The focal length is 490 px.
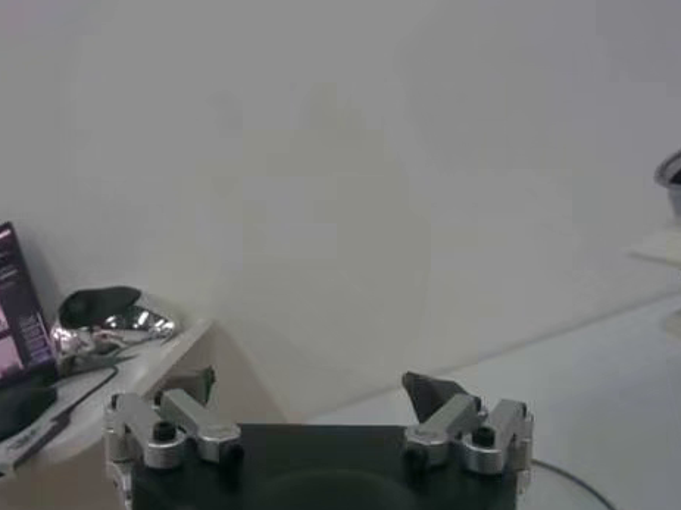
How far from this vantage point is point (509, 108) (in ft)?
2.14

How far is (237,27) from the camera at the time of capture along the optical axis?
0.66 meters

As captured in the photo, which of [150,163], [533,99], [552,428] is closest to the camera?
[552,428]

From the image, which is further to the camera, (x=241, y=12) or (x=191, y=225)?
(x=191, y=225)

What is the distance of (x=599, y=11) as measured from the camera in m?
0.63

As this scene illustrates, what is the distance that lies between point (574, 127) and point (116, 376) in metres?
0.65

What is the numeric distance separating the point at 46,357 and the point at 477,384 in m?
0.66

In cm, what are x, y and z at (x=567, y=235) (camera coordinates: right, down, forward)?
(29.8, -2.5, 67.3)

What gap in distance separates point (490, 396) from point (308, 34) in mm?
525

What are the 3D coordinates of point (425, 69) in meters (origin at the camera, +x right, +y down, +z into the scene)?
(0.110, -0.243, 0.651)

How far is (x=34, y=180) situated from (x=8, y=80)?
6.23 inches

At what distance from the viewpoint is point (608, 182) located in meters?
0.66

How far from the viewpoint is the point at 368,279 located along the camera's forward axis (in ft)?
2.33

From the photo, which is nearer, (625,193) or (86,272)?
(625,193)

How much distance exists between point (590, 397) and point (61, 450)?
52.5cm

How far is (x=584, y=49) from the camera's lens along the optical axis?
2.079 ft

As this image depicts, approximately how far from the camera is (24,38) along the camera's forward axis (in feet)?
2.28

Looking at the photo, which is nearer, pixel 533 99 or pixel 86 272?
pixel 533 99

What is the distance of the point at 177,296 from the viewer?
0.74m

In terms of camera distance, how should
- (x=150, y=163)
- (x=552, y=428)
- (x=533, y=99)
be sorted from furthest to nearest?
1. (x=150, y=163)
2. (x=533, y=99)
3. (x=552, y=428)

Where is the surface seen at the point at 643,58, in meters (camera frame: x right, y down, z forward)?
(0.370, -0.242, 0.632)

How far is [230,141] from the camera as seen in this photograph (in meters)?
0.69

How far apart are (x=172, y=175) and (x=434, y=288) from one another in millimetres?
420
